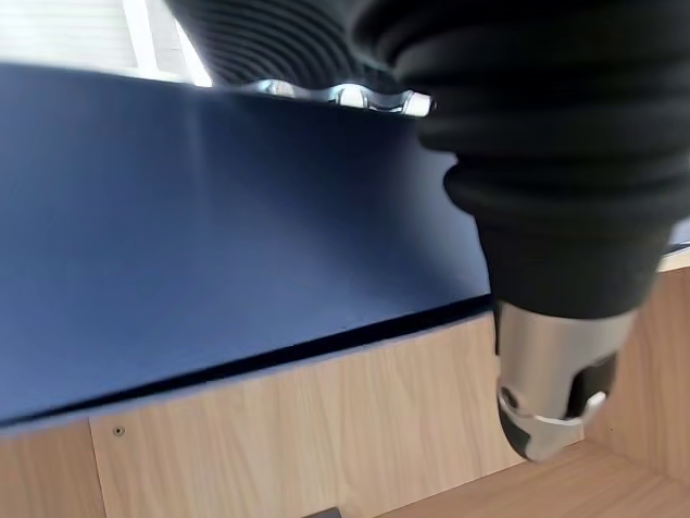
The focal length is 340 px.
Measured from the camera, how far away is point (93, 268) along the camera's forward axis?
7.3 cm

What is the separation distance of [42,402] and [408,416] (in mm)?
487

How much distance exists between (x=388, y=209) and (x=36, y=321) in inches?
3.27

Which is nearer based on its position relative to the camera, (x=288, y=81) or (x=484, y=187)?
(x=484, y=187)

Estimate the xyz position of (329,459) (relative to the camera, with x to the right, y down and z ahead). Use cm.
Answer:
(-2.1, 27.5, 45.3)

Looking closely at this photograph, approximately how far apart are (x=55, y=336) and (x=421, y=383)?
48.9 cm

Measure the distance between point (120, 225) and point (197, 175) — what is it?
1.9cm

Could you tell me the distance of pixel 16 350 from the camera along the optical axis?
0.070 metres

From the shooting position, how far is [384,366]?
485 mm

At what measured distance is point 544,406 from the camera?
2.81 inches

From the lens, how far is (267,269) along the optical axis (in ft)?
0.276

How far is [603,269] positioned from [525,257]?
0.012m

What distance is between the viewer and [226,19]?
72 mm

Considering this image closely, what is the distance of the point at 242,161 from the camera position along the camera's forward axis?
3.14 inches

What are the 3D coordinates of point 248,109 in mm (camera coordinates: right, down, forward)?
(-22, -35, 82)

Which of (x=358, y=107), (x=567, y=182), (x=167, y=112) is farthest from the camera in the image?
(x=358, y=107)

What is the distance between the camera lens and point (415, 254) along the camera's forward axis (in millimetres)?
97

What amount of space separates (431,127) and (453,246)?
4.4 cm

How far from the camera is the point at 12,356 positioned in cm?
7.0

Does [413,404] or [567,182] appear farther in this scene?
[413,404]

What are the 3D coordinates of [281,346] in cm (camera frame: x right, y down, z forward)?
(-1.6, 2.2, 8.6)

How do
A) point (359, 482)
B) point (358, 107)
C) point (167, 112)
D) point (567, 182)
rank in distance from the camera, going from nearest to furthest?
point (567, 182) → point (167, 112) → point (358, 107) → point (359, 482)

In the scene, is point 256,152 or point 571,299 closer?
point 571,299
